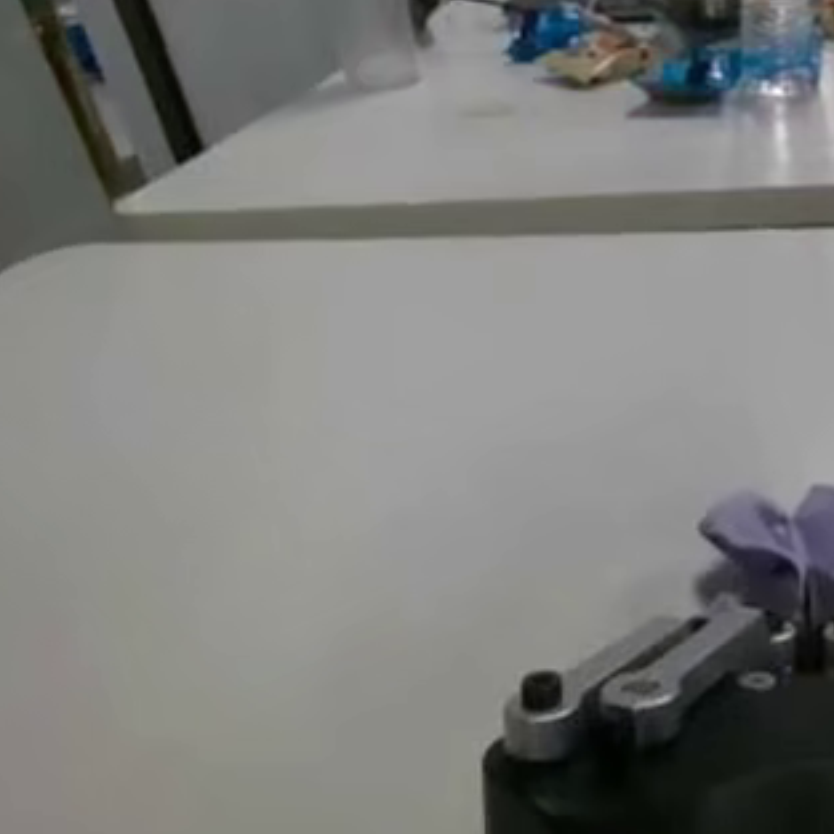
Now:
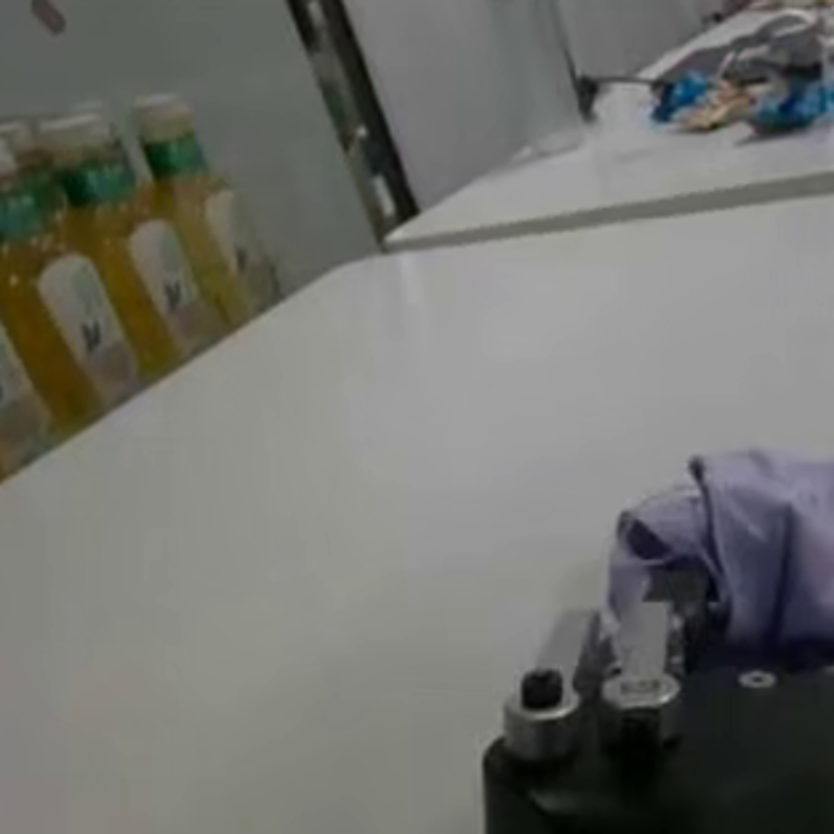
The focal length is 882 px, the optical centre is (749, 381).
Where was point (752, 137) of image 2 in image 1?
[647, 107]
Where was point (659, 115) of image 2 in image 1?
[518, 53]
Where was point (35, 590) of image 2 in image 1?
out of view
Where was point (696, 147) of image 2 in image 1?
[573, 111]
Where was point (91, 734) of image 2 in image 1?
out of view
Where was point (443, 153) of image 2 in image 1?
[224, 40]
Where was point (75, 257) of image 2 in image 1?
out of view
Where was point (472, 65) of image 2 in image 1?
out of view
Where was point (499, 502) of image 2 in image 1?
out of view
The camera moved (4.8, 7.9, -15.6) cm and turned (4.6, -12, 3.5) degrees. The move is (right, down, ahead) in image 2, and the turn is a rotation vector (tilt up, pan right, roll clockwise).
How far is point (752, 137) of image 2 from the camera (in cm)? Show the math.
Same point in image 1: (647, 107)
Lens distortion: small
With the camera's turn undone = (647, 107) rotated by (-4.6, 12, -3.5) degrees = (819, 185)
Disparity in x = 819 - 752 = 67 px
Pixels from centre = 819 - 749 = 70 px
Depth = (focal length * move right - pixels from centre * move ahead) / disparity = (882 * 4.8 - 70 * (-15.6)) / 67 = (4233.6 - (-1092)) / 67 = 5325.6 / 67 = 79.5 cm
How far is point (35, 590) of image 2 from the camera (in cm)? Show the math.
Same point in image 1: out of view, so can't triangulate
Estimated depth ~ 31.0 cm
